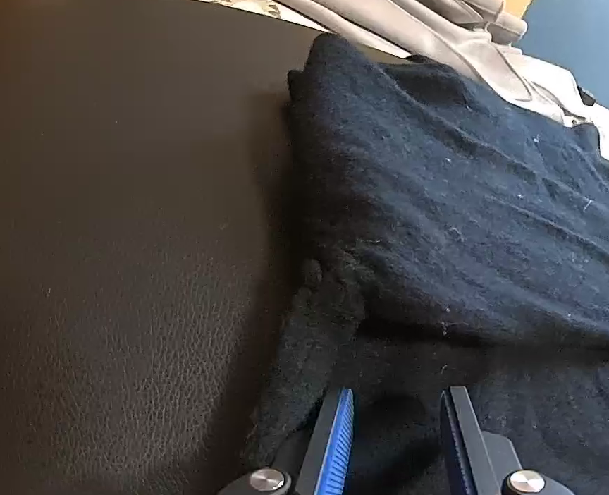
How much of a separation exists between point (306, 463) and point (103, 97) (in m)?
0.194

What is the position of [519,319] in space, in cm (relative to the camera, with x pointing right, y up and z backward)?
(7.9, -2.7, -14.5)

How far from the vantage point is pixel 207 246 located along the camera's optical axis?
151 millimetres

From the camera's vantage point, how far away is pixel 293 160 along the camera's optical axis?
19.8 centimetres

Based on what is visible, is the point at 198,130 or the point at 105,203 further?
the point at 198,130

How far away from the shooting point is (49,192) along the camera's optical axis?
0.148 m

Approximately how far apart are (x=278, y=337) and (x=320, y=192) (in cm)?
5.6

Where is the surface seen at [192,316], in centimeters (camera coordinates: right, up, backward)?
(-3.6, -2.1, -13.2)

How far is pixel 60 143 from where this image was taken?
0.166m

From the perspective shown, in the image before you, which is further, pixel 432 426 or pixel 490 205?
pixel 490 205

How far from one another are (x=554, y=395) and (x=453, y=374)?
0.151 feet

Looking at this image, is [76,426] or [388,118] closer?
[76,426]

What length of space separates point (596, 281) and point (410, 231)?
0.114 m

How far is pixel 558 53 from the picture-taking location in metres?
0.763

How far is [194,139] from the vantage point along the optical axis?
189 millimetres

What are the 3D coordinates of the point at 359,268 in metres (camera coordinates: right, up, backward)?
(0.017, -0.007, -0.136)

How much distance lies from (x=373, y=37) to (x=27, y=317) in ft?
1.881

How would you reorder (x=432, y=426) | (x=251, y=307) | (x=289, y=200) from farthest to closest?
(x=289, y=200) → (x=251, y=307) → (x=432, y=426)

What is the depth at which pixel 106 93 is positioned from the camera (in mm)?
197

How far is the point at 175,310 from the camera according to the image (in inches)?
5.19

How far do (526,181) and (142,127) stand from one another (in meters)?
0.210

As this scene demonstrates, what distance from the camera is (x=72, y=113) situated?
180mm

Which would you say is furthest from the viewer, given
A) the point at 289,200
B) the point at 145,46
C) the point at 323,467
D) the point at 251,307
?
the point at 145,46
